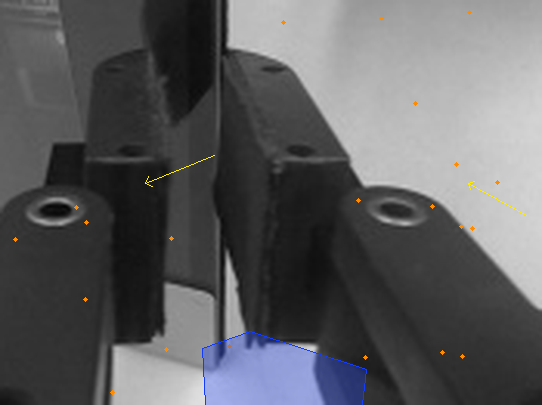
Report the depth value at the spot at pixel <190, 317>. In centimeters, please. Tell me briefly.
Somewhere near 14.2 cm.
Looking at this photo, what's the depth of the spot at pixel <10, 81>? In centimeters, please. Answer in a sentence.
The depth is 10.7 cm.
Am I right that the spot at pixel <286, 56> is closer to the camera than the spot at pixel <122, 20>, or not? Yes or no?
no
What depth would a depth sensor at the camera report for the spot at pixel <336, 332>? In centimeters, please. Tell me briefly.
Maybe 8.8 cm.
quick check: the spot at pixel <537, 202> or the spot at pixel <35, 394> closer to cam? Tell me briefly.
The spot at pixel <35, 394>.
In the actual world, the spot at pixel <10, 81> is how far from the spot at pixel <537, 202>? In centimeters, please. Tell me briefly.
Best guess: 13.3 cm.
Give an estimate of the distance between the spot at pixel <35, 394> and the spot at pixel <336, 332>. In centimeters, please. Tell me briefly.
Somewhere around 4.4 cm.
